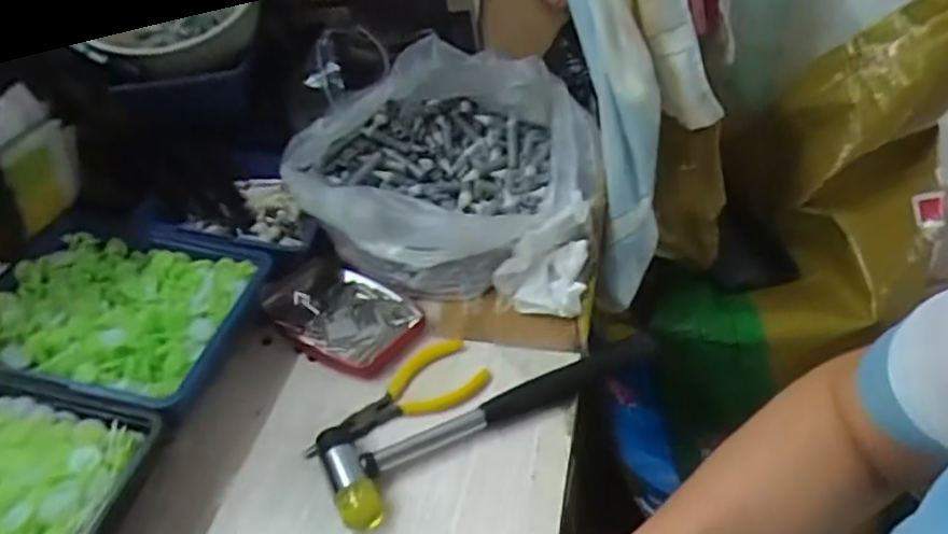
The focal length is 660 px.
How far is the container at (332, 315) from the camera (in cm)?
50.5
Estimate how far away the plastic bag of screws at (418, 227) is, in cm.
54.5
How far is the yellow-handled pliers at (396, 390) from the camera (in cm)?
45.0
